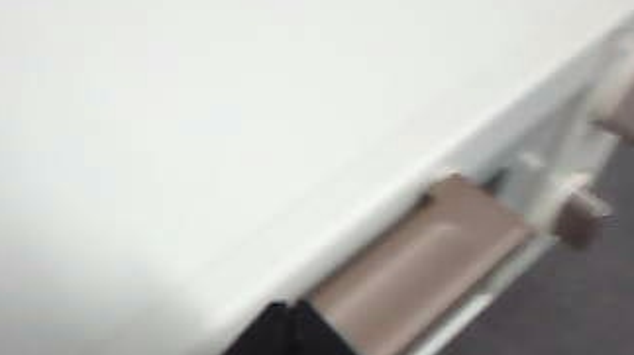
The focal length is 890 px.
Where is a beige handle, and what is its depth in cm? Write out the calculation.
Position in the image: (428, 287)
Endpoints: (389, 231), (456, 305)
Span in the image = √((456 − 389)² + (305 − 231)²) = 100 px
Physical span ≈ 2.5 cm
Distance = focal length × physical span ÷ span in the image = 890 × 2.5 ÷ 100 = 22.2 cm
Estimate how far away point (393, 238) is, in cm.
23.1
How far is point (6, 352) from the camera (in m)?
0.187
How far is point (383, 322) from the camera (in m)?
0.213
